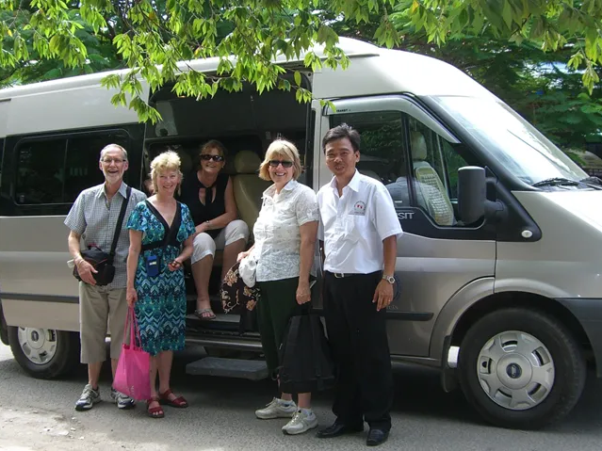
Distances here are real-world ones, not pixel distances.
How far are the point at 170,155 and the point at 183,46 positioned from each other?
900 mm

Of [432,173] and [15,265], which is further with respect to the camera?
[15,265]

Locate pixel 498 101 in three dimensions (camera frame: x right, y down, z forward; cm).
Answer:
(165, -103, 608)

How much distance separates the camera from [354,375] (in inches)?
196

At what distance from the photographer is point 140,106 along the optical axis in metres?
6.02

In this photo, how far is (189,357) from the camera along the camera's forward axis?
26.1 ft

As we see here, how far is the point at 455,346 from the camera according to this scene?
5.32 meters

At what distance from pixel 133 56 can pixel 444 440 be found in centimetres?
389

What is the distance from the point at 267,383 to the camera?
6.72 meters

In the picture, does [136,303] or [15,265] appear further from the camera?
[15,265]

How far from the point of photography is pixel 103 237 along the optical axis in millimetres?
5985

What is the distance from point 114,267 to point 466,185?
2.84 metres

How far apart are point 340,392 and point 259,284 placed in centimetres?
95

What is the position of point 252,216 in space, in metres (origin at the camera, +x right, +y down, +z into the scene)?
(-0.47, -0.09, 7.12)

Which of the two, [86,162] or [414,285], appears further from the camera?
[86,162]

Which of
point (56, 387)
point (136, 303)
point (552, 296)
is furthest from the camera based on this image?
point (56, 387)

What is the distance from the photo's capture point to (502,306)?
197 inches

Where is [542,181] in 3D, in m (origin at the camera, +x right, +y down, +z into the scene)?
(1.65, -0.30, 5.00)

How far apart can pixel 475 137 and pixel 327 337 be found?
1.73m

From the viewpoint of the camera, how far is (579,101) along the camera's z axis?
42.0 ft

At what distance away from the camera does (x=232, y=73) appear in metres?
5.90

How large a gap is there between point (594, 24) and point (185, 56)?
3140 mm

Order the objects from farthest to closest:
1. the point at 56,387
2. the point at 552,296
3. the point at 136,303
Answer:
1. the point at 56,387
2. the point at 136,303
3. the point at 552,296
